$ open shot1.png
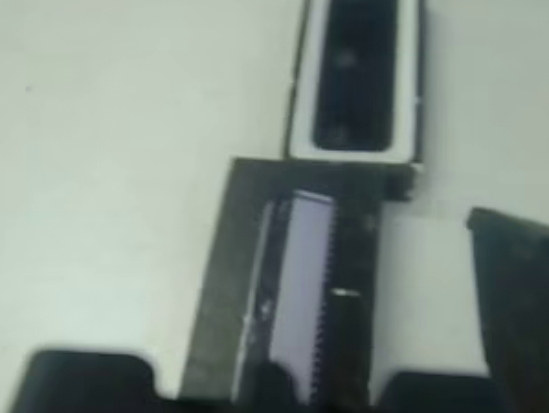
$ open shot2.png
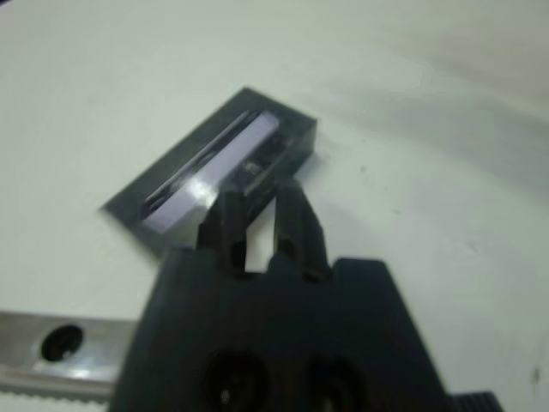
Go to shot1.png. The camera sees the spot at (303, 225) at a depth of 18 centimetres.
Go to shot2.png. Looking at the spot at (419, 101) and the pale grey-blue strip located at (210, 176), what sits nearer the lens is the pale grey-blue strip located at (210, 176).
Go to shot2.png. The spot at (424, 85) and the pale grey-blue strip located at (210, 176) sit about 16 centimetres from each other.
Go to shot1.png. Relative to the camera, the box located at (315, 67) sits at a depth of 22 centimetres.
